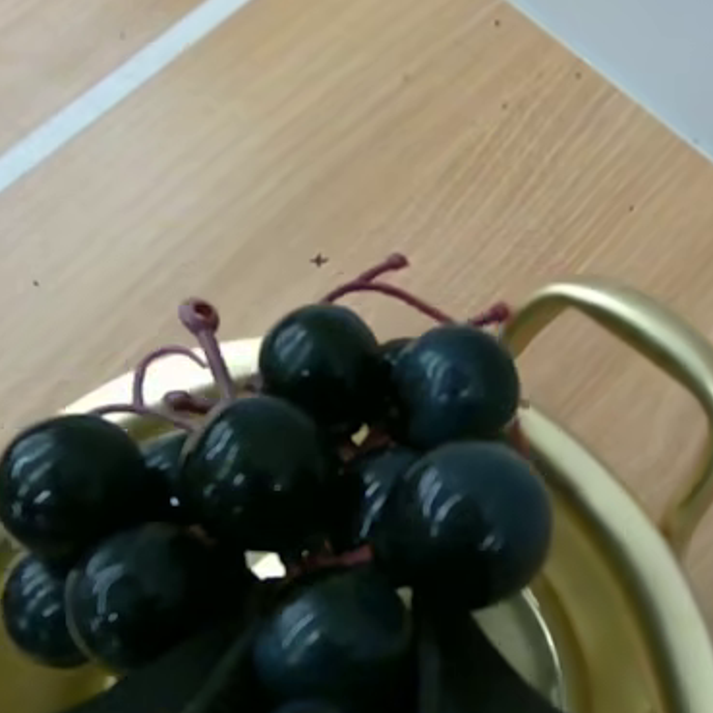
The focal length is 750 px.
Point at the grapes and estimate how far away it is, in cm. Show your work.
Position in the image: (283, 493)
Edges: (244, 548), (266, 397)
Size in pixels = √((266 − 244)² + (548 − 397)²) = 153 px
Real size ≈ 2.2 cm
Depth = focal length × real size / size in pixels = 750 × 2.2 / 153 = 10.8 cm
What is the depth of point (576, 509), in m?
0.148
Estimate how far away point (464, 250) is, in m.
0.242
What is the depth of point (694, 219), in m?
0.240
